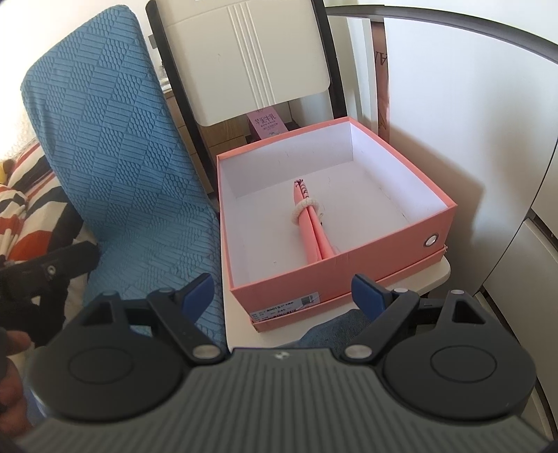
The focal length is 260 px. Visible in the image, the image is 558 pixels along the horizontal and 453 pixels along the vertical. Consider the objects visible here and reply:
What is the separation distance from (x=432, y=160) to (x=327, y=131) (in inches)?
8.63

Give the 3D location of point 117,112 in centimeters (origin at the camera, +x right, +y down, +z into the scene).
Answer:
(-33.6, -22.0, 41.3)

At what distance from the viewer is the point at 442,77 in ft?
0.978

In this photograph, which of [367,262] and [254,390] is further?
[367,262]

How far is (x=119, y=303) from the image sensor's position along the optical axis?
0.072 meters

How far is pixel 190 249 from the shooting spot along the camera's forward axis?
20.43 inches

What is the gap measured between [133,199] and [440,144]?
2.160ft

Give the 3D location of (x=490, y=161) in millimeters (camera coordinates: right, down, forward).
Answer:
(294, -84, 274)

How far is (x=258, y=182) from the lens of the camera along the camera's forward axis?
0.553m

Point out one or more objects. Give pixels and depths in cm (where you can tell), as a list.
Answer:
- box (383, 258): 30.6 cm
- printed label (289, 307)
- metal eyelet (431, 240)
- pale cord ring (313, 203)
- pink roll (310, 227)
- blue cover (115, 163): 47.8 cm

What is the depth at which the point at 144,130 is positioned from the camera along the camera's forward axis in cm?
45.3

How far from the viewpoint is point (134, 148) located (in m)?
0.472

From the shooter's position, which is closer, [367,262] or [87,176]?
[367,262]

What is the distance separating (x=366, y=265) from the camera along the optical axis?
0.307 metres

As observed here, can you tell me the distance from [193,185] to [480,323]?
0.563m

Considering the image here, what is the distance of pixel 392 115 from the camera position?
47.8 cm

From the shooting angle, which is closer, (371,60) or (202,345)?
(202,345)

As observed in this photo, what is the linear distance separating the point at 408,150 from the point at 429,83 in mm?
165
